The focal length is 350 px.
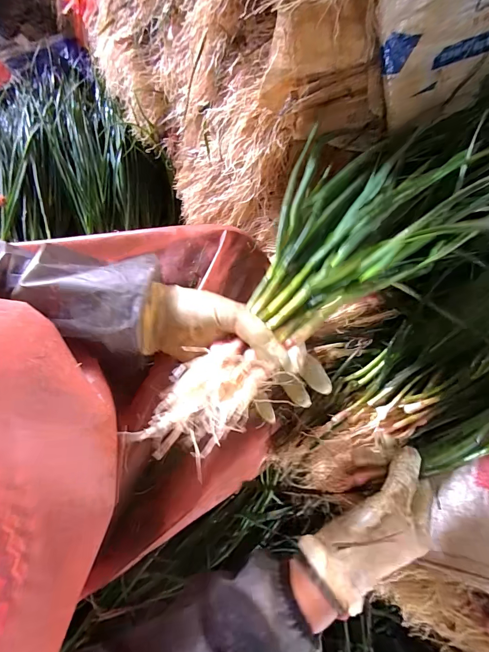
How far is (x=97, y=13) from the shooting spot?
59.3cm

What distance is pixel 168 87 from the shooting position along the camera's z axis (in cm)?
54.2

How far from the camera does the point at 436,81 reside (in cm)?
43.5

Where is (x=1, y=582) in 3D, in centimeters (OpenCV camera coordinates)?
(-13.2, 13.7, 18.1)

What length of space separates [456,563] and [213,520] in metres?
0.35

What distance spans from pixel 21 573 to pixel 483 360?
0.44 metres

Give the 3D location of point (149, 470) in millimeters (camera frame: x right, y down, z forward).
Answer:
(-107, 154, 377)

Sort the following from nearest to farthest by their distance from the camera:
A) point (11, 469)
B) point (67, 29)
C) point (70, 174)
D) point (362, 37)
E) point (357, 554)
point (11, 469) < point (357, 554) < point (362, 37) < point (70, 174) < point (67, 29)

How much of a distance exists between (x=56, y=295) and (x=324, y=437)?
320mm

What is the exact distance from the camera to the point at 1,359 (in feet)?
0.64

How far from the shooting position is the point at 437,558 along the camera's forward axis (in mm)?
385

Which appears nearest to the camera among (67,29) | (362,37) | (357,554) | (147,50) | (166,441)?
(166,441)

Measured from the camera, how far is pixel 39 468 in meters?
0.22

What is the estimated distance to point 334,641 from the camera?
22.82 inches

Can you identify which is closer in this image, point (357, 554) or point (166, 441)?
point (166, 441)

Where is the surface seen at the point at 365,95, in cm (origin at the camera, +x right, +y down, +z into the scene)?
(13.9, -27.6, 41.7)

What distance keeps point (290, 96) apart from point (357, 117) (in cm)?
9.6

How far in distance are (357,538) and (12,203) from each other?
73.4cm

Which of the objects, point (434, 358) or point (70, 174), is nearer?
point (434, 358)

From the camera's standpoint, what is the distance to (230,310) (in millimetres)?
287

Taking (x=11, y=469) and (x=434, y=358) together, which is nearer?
(x=11, y=469)

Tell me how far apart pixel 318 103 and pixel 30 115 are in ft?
2.08

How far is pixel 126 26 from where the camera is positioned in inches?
21.17
